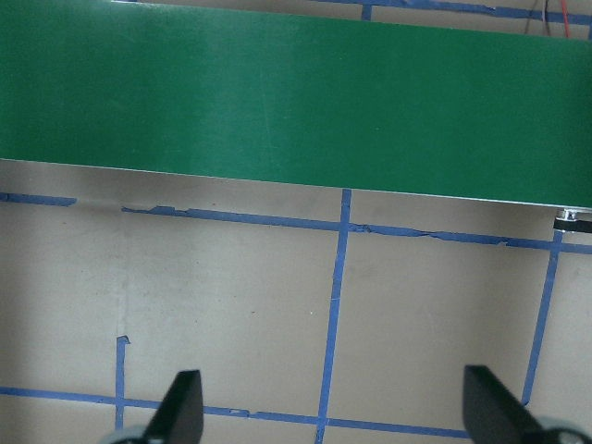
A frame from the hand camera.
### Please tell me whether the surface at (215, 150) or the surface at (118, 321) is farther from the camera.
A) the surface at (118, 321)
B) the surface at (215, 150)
A)

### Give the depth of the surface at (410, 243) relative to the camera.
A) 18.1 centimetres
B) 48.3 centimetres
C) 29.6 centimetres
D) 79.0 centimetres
B)

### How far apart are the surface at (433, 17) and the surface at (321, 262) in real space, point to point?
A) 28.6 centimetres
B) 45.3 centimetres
A)

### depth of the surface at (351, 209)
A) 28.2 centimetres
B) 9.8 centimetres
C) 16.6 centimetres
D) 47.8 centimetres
D)

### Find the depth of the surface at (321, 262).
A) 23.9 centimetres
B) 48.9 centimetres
B)

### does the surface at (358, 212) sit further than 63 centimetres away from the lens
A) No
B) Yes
A)

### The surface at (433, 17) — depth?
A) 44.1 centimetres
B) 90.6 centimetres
A)

